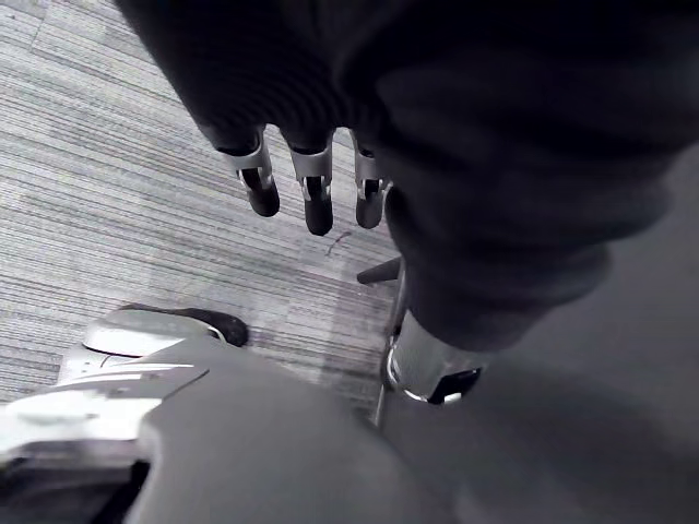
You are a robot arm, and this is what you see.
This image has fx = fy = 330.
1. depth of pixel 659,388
about 157mm
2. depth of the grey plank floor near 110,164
about 465mm
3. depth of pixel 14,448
about 82mm
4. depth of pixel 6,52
about 420mm
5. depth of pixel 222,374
about 147mm
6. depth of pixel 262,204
about 158mm
